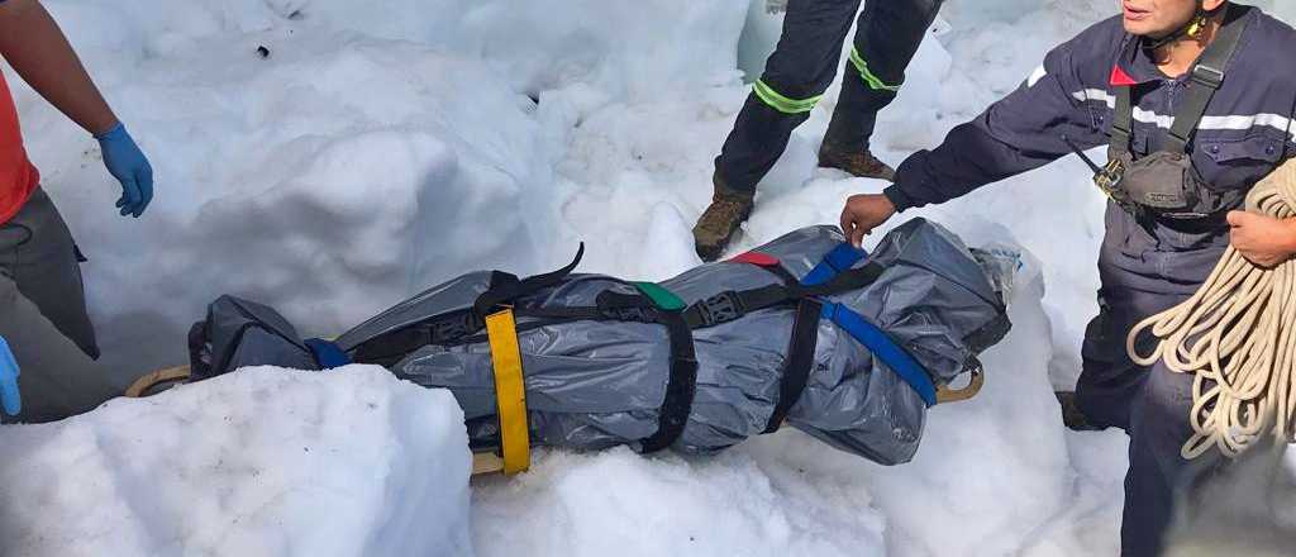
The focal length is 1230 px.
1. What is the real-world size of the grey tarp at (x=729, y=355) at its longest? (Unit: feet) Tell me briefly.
Around 5.2 feet, longest side.
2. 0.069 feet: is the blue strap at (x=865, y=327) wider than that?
yes
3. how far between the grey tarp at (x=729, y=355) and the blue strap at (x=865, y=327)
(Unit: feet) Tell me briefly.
It comes to 0.9 feet.
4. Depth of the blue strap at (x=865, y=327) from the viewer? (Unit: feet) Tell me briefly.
8.0 feet from the camera.
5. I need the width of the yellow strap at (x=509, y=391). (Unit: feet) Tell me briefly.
0.2 feet, roughly.
